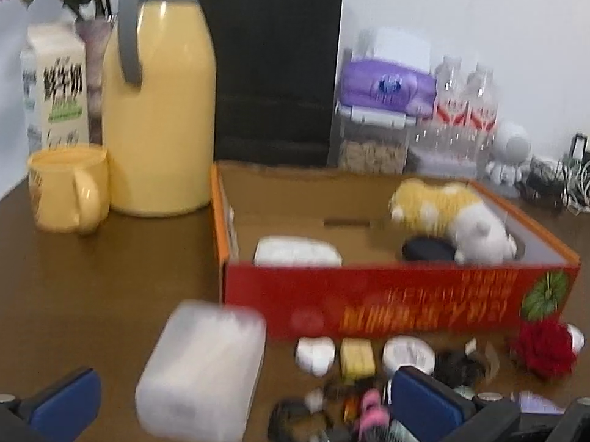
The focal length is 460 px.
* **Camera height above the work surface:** 22 centimeters
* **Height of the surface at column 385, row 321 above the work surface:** 2 centimeters
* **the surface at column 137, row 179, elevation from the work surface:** 5 centimeters
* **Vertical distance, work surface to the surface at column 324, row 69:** 17 centimeters
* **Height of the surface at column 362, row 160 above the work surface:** 5 centimeters
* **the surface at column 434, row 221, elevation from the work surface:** 6 centimeters
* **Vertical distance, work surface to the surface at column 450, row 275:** 6 centimeters
